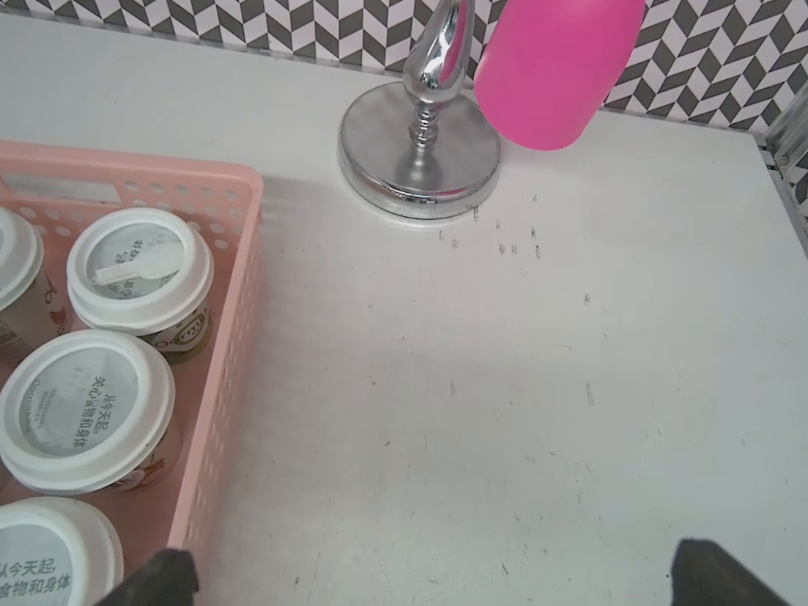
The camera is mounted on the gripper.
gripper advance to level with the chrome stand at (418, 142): 37.5cm
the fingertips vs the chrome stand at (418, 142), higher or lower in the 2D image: lower
